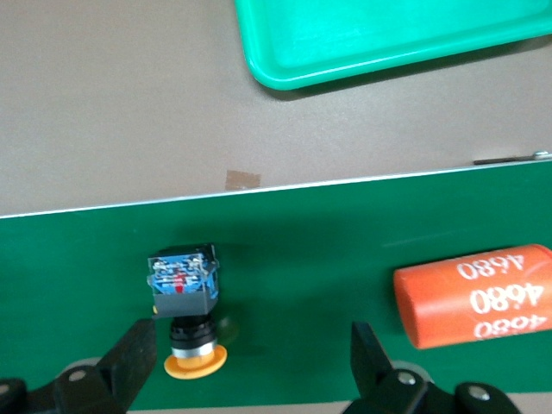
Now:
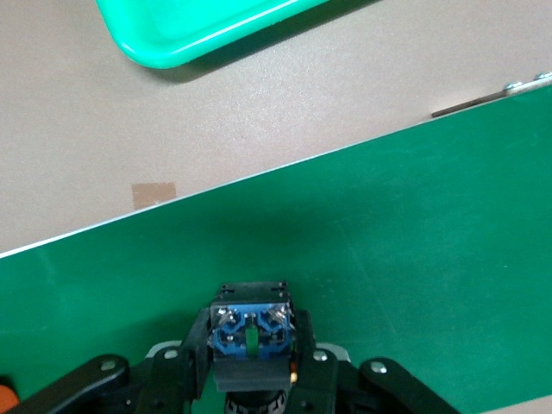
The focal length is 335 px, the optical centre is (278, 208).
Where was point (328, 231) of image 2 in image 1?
[383, 231]
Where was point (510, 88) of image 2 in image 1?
[538, 154]
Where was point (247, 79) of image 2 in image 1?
[334, 108]
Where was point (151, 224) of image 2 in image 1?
[258, 200]
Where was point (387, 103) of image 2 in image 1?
[440, 146]
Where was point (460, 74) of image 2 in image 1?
[502, 134]
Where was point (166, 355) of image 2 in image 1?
on the gripper
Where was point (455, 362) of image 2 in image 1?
[459, 350]
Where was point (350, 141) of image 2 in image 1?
[404, 169]
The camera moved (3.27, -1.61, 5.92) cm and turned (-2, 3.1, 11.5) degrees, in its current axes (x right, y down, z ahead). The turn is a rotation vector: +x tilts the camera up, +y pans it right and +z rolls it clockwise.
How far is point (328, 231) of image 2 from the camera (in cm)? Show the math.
In image 1: (383, 231)
Lens distortion: small
Corrected for the turn = (383, 231) rotated by (2, -3.1, -11.5) degrees = (365, 200)
Shift in x = 365 - 328 = 37 px
Pixels from centre = 365 - 278 = 87 px
Depth = (focal length * move right - pixels from centre * move ahead) / shift = (335 * 3.27 - 87 * 5.92) / 37 = (1095.45 - 515.04) / 37 = 580.41 / 37 = 15.7 cm
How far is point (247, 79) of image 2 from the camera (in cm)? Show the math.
In image 1: (334, 108)
Lens distortion: small
Corrected for the turn = (334, 108) rotated by (2, -3.1, -11.5) degrees = (294, 88)
Shift in x = 294 - 247 = 47 px
Pixels from centre = 294 - 278 = 16 px
Depth = (focal length * move right - pixels from centre * move ahead) / shift = (335 * 3.27 - 16 * 5.92) / 47 = (1095.45 - 94.72) / 47 = 1000.73 / 47 = 21.3 cm
